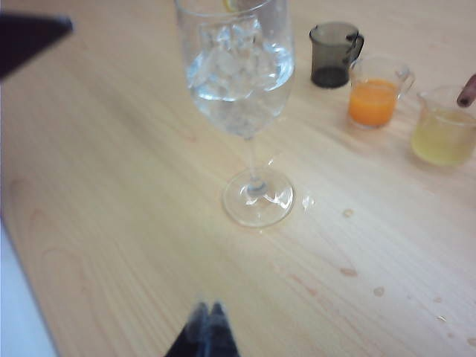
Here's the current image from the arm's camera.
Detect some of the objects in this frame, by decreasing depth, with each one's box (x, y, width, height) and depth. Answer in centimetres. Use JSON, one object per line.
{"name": "dark gray cup", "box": [309, 22, 55, 67], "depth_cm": 40.5}
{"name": "orange juice cup", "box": [348, 56, 67, 73], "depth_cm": 38.4}
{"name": "yellow liquid cup", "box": [411, 86, 65, 80], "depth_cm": 32.4}
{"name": "clear wine glass", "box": [175, 0, 120, 227], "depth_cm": 20.5}

